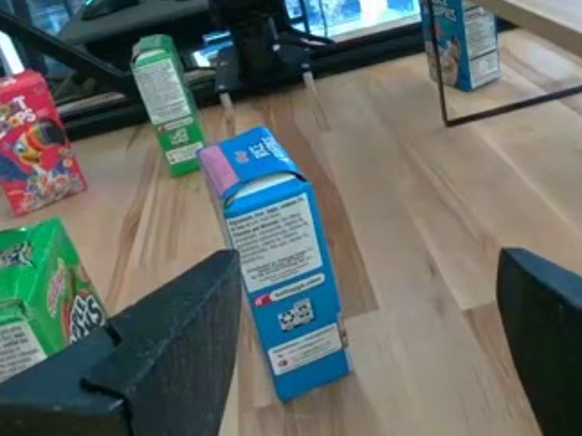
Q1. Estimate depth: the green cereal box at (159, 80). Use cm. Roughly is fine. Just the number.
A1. 54

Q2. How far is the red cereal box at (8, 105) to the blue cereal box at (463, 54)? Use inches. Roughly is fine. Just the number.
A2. 17

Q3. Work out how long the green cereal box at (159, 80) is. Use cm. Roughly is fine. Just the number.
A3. 14

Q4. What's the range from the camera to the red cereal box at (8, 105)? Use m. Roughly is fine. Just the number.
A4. 0.55

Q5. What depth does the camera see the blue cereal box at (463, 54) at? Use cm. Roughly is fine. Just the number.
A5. 58

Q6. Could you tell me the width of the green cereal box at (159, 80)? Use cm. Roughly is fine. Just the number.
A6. 4

